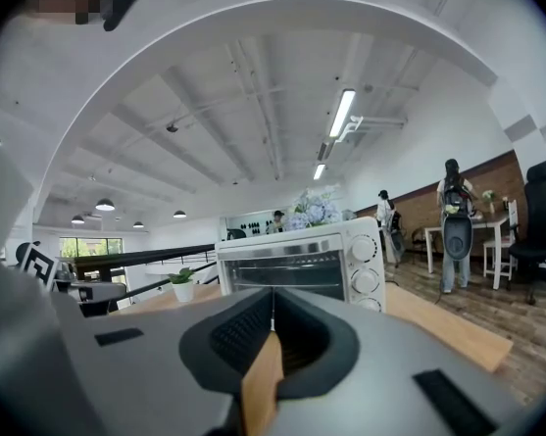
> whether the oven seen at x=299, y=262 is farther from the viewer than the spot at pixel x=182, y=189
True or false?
false
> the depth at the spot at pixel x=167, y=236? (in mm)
The spot at pixel x=167, y=236 sits about 6074 millimetres away.
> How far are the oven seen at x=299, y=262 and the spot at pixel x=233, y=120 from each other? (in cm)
~360.7 centimetres
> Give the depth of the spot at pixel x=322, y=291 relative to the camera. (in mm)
I'd say 298 millimetres.
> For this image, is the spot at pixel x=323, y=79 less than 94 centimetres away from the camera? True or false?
false
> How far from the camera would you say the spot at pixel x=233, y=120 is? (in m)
The depth is 2.915 metres.
